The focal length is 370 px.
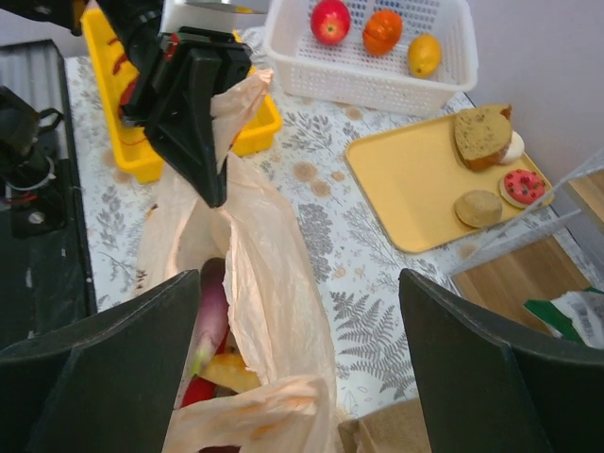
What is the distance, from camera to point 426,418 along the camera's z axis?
11.8 centimetres

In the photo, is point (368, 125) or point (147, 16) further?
point (368, 125)

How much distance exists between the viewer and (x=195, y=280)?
145mm

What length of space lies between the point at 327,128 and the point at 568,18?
38.1 centimetres

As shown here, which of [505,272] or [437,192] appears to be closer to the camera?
[505,272]

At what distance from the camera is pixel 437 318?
0.108 metres

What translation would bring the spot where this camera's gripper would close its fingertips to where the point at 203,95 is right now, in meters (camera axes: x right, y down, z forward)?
(-0.071, -0.118, 0.122)

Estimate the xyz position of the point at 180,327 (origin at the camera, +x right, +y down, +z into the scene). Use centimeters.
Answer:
(-4.2, 3.3, 12.7)

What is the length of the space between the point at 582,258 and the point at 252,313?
0.541 m

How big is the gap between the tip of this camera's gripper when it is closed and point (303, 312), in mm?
181

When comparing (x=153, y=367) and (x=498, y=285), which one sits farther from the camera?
(x=498, y=285)

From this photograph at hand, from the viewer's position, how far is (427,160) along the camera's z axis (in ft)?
2.058

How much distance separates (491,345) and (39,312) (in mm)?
548

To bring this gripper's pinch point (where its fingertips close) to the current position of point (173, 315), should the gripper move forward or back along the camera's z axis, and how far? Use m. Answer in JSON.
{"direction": "back", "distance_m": 0.029}

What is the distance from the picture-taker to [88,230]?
525mm

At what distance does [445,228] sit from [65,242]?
1.825 ft

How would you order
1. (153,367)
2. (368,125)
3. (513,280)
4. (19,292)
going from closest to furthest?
(153,367) < (19,292) < (513,280) < (368,125)

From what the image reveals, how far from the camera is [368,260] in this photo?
0.537 metres

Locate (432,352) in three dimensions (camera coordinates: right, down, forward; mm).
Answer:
(40, 37, 112)

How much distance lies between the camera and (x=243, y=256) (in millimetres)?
299

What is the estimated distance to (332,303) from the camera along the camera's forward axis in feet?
1.655

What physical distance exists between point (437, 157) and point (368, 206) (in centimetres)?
16.3

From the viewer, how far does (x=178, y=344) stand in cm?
12.5

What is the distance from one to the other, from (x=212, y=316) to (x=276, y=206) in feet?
0.402

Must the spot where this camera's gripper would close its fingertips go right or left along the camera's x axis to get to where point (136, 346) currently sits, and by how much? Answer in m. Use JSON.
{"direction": "left", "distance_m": 0.041}

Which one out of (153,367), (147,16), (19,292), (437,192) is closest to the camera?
(153,367)

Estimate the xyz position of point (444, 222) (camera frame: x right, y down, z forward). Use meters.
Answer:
(0.221, -0.013, 0.573)
